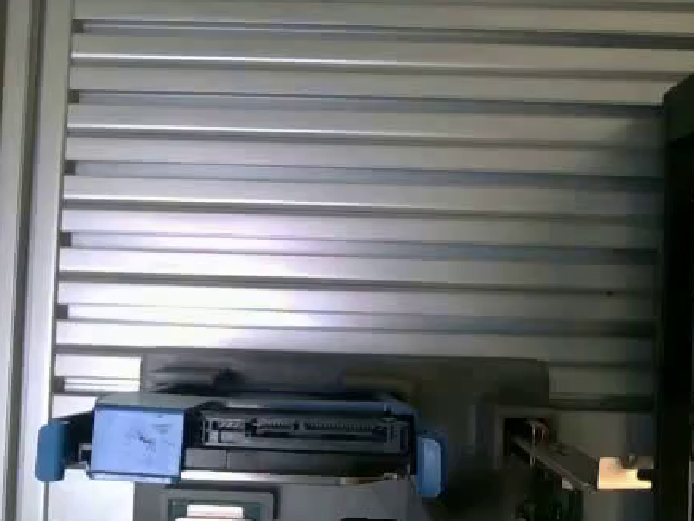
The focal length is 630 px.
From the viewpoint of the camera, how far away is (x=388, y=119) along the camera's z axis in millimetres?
353

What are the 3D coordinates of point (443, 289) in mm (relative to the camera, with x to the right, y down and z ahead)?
(53, 16, 344)

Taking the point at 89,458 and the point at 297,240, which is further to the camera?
the point at 297,240

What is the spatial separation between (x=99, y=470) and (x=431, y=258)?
0.717 feet

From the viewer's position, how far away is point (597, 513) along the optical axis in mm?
334

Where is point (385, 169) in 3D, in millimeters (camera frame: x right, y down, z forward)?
(21, -50, 350)

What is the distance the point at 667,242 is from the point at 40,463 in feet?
1.005

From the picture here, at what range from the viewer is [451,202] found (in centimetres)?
34.9

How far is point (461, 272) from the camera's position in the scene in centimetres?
34.5

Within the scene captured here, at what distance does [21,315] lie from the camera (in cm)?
33.9

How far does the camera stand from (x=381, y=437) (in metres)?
0.181

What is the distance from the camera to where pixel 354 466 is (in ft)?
0.585

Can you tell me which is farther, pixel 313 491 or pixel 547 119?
pixel 547 119

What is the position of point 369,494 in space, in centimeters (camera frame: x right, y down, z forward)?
(1.2, 12.3, 32.2)

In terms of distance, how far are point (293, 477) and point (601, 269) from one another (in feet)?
0.774

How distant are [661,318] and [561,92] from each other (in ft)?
0.438

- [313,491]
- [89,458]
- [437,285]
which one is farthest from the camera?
[437,285]

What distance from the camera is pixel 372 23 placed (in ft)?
1.174

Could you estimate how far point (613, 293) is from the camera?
346 millimetres

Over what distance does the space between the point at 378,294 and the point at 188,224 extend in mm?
112

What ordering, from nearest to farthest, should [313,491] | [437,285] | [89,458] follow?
1. [89,458]
2. [313,491]
3. [437,285]

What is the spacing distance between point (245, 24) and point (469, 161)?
0.147m
